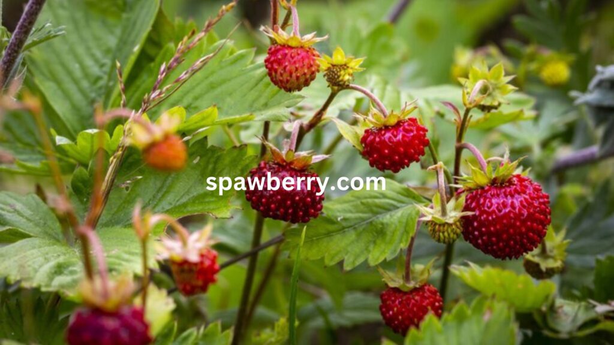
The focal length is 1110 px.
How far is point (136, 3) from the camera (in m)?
0.218
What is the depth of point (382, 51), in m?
0.246
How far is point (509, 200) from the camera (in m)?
0.173
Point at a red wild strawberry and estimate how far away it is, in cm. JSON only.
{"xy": [505, 213], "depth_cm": 17.2}
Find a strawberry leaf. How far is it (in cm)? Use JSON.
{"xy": [180, 187], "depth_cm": 18.5}
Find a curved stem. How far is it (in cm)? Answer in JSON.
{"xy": [252, 263], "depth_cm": 20.7}
